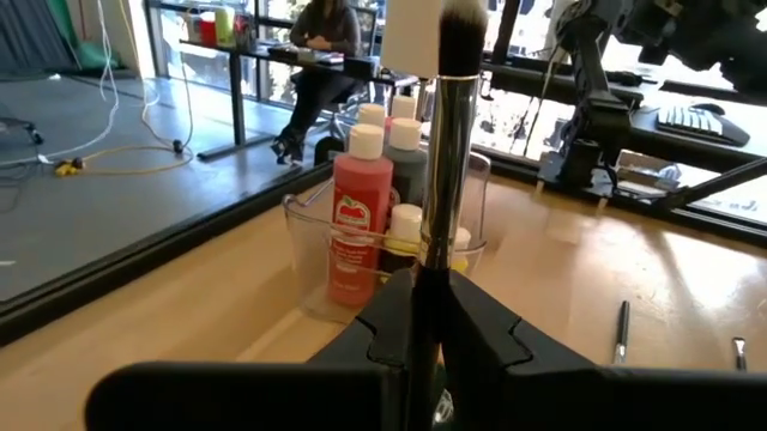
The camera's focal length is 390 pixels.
Question: Please say whether the white cap at <366, 137> is too wide for gripper fingers that open to 1 cm.
Answer: Yep

Question: To reach where the paintbrush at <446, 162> sits, must the bottle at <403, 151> move closer to the camera or farther from the camera?
Answer: Closer

Question: What should the robot do to move the bottle at <403, 151> to where the white cap at <366, 137> is? Give the distances along the camera's left/right, up/down and forward/back. [centimetres]
Answer: Left by 3.1 cm, up by 0.4 cm, back by 4.2 cm

